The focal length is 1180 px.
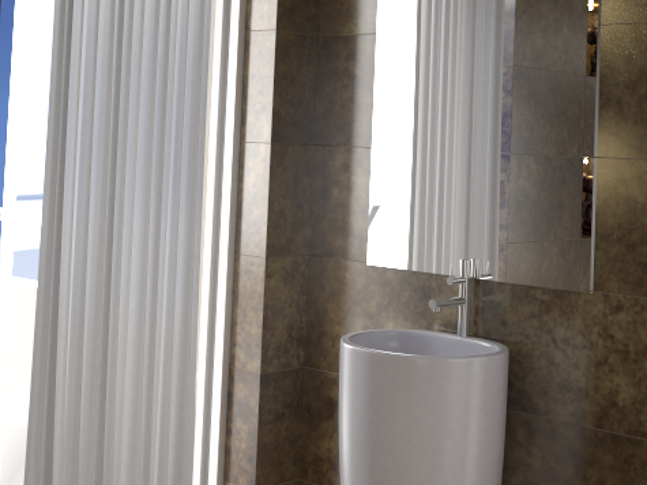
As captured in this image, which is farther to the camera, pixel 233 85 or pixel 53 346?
pixel 233 85

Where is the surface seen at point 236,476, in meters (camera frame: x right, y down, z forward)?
(-0.27, 0.72, 3.82)

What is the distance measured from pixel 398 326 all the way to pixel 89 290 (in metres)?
0.98

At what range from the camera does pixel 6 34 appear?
17940 millimetres

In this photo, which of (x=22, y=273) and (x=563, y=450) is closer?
(x=563, y=450)

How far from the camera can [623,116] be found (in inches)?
122

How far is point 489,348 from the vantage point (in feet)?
10.9

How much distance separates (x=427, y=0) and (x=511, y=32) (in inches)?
12.7

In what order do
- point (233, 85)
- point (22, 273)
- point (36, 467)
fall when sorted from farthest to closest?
point (22, 273)
point (233, 85)
point (36, 467)

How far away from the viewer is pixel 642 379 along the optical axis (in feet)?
10.2

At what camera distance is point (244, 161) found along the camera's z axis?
376cm

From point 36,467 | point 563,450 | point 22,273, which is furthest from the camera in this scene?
point 22,273

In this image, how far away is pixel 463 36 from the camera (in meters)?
3.42

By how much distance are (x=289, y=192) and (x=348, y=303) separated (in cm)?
39

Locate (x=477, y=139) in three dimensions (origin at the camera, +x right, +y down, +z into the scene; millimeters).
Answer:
(446, -300, 3401)

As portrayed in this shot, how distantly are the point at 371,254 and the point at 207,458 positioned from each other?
848mm

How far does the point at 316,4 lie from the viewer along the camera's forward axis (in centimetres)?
378

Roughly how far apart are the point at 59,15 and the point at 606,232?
60.9 inches

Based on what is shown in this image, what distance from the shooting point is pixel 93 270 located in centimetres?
315

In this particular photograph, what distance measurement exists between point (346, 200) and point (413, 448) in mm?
934

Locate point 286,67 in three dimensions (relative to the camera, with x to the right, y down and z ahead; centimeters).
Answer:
(-12, -56, 370)

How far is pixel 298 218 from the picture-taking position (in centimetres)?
381

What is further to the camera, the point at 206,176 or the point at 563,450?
the point at 206,176
